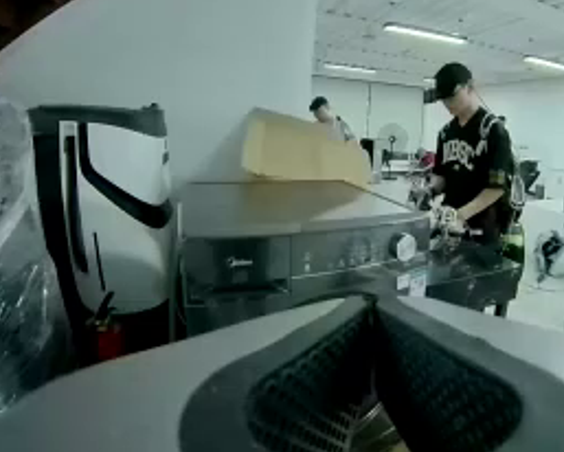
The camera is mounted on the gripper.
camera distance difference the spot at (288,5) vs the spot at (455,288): 1.9 feet
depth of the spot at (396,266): 2.6 feet
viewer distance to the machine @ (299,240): 2.2 feet
